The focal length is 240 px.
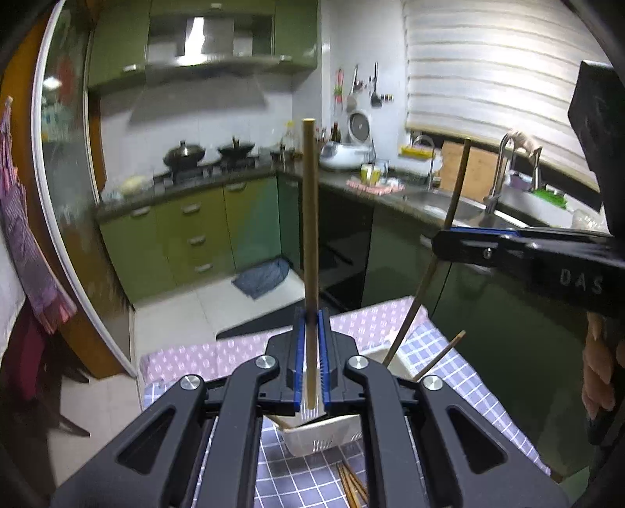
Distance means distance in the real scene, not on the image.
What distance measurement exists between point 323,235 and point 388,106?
971 mm

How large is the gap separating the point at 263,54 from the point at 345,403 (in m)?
2.122

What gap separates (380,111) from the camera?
1.356 meters

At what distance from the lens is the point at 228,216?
61.36 inches

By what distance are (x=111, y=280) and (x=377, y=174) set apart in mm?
1685

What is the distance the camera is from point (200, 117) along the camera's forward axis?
1.556 meters

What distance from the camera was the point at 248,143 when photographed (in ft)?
5.255

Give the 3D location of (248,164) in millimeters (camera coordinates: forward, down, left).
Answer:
(1648, -679, 453)

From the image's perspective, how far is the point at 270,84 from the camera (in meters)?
1.740

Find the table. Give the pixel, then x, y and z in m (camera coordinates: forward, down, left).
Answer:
(461, 383), at (0.328, 0.230, -0.275)

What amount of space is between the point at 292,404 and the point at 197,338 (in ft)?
4.843

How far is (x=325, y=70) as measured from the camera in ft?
4.958

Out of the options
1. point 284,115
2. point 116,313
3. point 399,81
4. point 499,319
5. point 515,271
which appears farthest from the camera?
point 284,115

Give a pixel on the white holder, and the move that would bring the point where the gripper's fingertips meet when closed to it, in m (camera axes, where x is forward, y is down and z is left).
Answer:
(324, 438), offset (0.077, 0.163, -0.016)

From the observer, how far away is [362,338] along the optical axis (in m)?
0.445

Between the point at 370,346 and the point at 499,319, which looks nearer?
the point at 370,346

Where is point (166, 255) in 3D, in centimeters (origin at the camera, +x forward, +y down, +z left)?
(141.0, -0.7, 96.0)

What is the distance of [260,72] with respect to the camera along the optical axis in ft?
4.958

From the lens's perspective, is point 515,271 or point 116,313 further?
point 116,313
